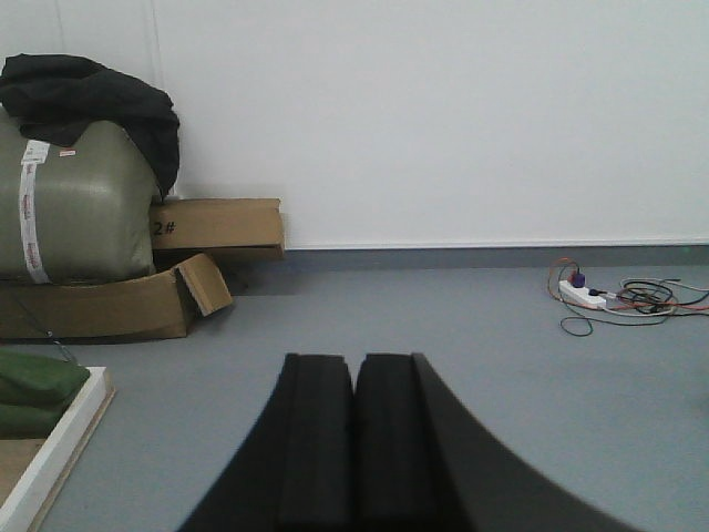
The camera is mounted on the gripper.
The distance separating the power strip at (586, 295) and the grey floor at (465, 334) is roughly 0.6 m.
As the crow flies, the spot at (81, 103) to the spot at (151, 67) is 0.4 m.
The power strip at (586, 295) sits 2.2 m from the camera.
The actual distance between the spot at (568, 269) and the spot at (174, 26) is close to 1.9 m.
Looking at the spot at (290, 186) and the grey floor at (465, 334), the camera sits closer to the grey floor at (465, 334).
